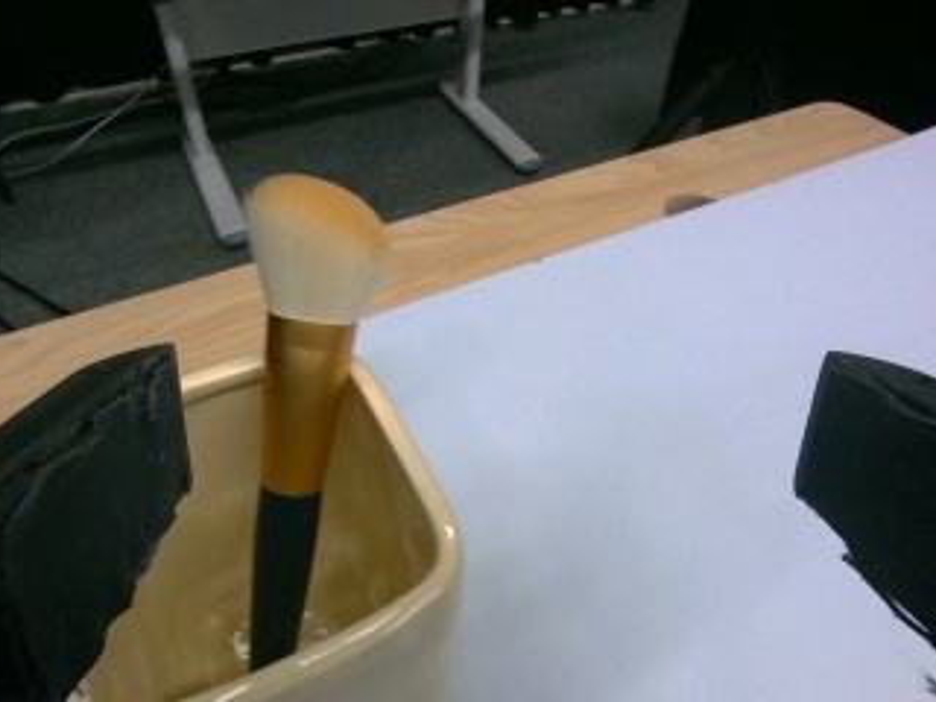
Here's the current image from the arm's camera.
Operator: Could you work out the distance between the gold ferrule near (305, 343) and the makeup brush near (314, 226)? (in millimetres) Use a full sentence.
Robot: Measured in 3D, the distance from the gold ferrule near (305, 343) to the makeup brush near (314, 226) is 28 millimeters.
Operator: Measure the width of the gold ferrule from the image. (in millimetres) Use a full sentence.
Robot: In reality, the gold ferrule is 18 millimeters wide.
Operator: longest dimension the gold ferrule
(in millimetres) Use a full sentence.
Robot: The real-world length of the gold ferrule comes to approximately 45 millimeters.
